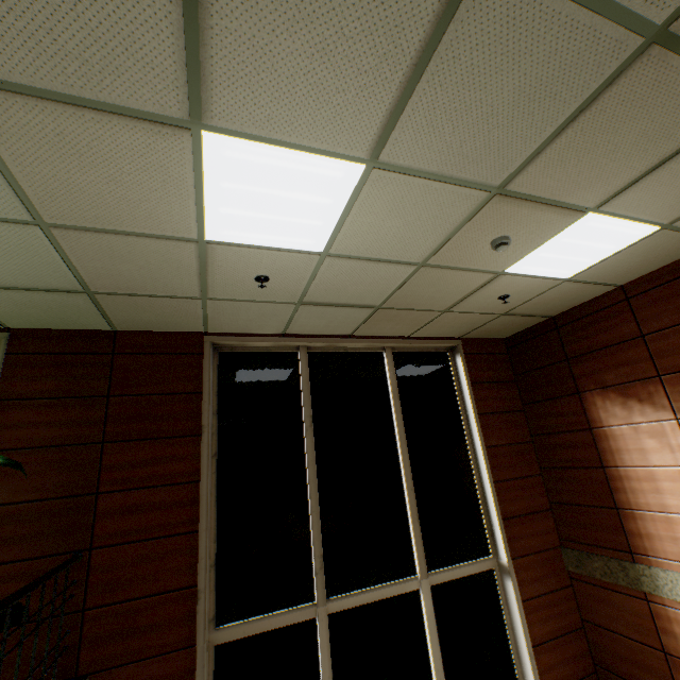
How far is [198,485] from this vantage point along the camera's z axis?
12.5 ft

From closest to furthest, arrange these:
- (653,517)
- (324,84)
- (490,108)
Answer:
(324,84), (490,108), (653,517)

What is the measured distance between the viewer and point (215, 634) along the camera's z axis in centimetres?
354

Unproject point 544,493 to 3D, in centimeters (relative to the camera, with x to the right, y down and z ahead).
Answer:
(319, 239, 530)

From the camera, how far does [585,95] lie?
183 centimetres

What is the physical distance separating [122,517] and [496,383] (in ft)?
18.0

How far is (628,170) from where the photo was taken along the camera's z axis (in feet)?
7.88

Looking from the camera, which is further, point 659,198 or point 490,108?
point 659,198

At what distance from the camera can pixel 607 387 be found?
14.8 ft

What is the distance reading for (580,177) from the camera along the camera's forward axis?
2.42 m

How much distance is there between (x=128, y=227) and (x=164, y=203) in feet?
1.34

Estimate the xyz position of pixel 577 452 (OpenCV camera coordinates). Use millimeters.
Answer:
(3402, 1606, 4871)

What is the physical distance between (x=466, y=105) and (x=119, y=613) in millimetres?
4962

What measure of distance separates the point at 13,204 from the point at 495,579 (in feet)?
21.3

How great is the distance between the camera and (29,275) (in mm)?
2836

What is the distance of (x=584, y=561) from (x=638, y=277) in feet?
12.8

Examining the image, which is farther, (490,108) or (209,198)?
(209,198)

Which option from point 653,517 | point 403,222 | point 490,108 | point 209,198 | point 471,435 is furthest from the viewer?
point 471,435

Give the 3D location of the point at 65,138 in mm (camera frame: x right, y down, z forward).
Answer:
(-1415, -1037, 1752)

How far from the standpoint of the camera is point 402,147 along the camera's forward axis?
202 centimetres

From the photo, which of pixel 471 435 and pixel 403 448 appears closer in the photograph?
pixel 403 448

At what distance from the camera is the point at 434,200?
8.14ft

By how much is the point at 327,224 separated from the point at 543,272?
8.63 ft
